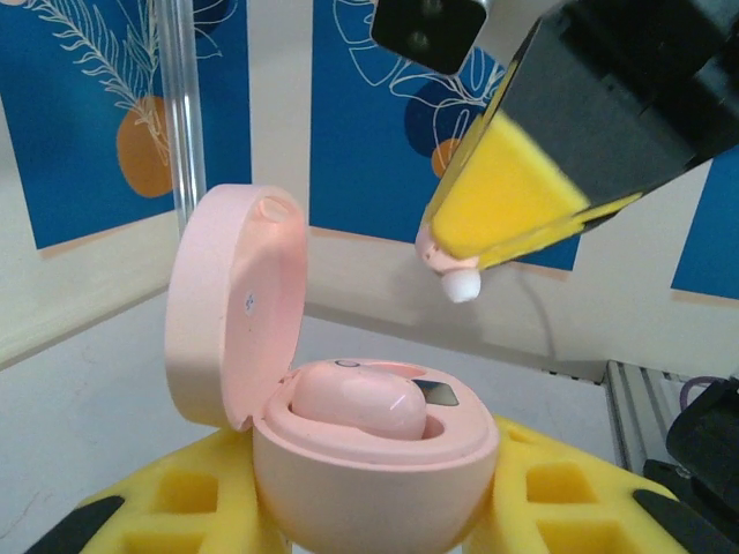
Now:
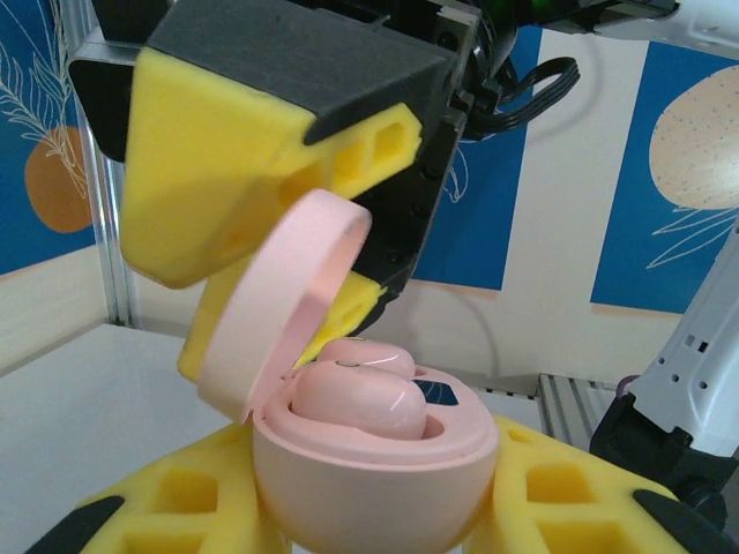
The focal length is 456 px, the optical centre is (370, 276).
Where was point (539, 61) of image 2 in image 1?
hidden
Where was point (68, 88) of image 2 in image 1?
[157, 59]
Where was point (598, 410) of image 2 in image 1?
[672, 401]
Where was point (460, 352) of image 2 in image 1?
[523, 333]
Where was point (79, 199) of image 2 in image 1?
[161, 165]
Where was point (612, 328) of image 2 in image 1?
[694, 317]
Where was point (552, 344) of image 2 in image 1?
[624, 330]
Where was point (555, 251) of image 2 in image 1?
[636, 231]
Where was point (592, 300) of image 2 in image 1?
[673, 286]
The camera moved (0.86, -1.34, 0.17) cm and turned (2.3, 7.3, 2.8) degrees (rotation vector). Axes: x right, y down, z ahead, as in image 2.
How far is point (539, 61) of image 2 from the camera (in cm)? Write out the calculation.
Same point in image 1: hidden, so can't triangulate
Depth by eye ≈ 56.8 cm
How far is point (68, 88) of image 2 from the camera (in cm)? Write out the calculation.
Same point in image 1: (157, 59)
Lens distortion: small
With the camera's turn undone = (157, 59) rotated by (-2.3, -7.3, -2.8) degrees = (75, 79)
Disparity in y = 79 − 88 = -9 px, too small to triangulate
Depth by eye ≈ 67.5 cm
